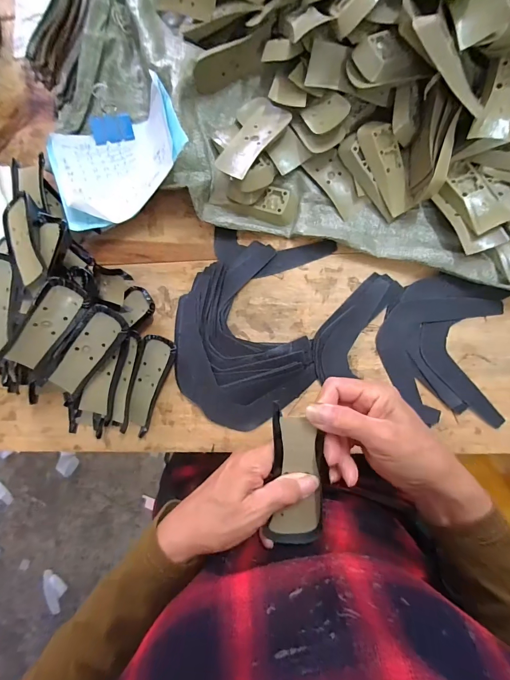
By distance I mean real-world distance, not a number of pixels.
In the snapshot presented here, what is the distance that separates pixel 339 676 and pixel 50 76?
61.6 centimetres

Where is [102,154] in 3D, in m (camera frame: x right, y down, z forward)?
(-0.199, -0.242, 0.429)

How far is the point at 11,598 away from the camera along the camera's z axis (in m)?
1.07

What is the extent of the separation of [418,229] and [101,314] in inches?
14.69

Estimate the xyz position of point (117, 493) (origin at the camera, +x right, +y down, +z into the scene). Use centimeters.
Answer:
(-46.8, 52.1, 109.3)

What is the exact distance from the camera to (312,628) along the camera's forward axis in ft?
0.58

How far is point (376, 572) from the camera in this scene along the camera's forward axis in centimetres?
22.4

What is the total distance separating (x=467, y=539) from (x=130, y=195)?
1.604 ft

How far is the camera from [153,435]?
392mm

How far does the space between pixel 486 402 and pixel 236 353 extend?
0.941 ft

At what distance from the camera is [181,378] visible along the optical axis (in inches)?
15.50

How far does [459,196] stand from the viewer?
1.222ft

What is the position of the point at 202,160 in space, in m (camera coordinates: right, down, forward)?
(-0.063, -0.215, 0.396)

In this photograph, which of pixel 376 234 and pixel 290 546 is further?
pixel 376 234

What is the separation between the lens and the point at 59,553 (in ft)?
3.52

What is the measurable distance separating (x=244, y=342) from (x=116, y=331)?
0.465 ft

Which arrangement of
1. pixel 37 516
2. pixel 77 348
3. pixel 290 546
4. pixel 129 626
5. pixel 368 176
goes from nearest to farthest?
pixel 129 626, pixel 290 546, pixel 77 348, pixel 368 176, pixel 37 516

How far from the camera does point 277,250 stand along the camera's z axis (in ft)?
1.34

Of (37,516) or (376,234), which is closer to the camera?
(376,234)

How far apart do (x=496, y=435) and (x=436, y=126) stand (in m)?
0.34

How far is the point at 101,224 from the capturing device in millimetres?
401

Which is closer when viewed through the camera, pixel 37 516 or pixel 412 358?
pixel 412 358

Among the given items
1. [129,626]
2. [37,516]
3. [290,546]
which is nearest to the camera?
[129,626]
